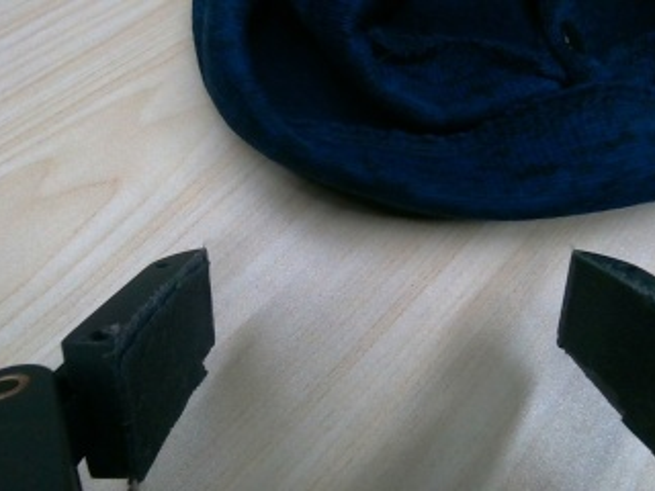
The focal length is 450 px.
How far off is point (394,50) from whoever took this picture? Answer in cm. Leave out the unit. 13.8
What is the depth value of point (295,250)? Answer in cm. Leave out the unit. 12.7
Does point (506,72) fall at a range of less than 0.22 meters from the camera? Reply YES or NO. YES
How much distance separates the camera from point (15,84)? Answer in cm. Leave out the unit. 15.5
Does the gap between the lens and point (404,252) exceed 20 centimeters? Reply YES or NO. NO
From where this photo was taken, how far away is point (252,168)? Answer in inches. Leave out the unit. 5.5
